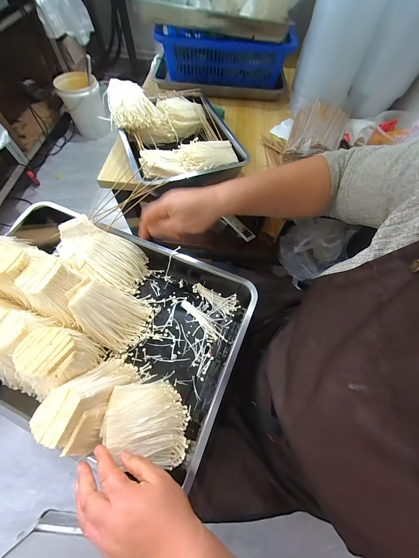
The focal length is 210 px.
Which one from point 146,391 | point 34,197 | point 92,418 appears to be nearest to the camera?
point 92,418

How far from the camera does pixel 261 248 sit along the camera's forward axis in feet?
2.915

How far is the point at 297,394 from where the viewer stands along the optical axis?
25.6cm

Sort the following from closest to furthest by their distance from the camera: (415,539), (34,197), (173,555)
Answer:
(415,539) < (173,555) < (34,197)

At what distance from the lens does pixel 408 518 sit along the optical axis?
143mm

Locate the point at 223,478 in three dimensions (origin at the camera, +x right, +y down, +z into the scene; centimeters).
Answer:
(2.5, 36.7, 38.5)

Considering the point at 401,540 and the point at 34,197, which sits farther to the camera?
the point at 34,197

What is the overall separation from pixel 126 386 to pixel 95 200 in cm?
140.5

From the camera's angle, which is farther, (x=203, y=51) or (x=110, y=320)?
(x=203, y=51)

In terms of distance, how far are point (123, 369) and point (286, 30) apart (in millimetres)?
1058

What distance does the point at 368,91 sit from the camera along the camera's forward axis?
714 mm

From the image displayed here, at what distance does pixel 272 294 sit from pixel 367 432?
15.87 inches

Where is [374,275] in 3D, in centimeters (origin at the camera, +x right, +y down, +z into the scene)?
(18.1, -0.4, 22.8)

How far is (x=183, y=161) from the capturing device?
21.13 inches

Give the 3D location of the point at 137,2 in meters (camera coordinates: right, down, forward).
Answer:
(-0.196, -0.755, 0.571)

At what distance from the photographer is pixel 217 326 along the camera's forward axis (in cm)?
45.9

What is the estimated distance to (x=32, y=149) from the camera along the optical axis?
1.461 metres

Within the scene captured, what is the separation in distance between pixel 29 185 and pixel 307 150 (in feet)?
5.764

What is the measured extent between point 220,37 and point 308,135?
41.9 centimetres

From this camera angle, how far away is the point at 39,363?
31.2 centimetres

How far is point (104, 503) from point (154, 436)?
0.100m

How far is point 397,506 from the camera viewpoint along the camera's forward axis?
0.149 meters

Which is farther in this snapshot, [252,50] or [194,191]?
[252,50]
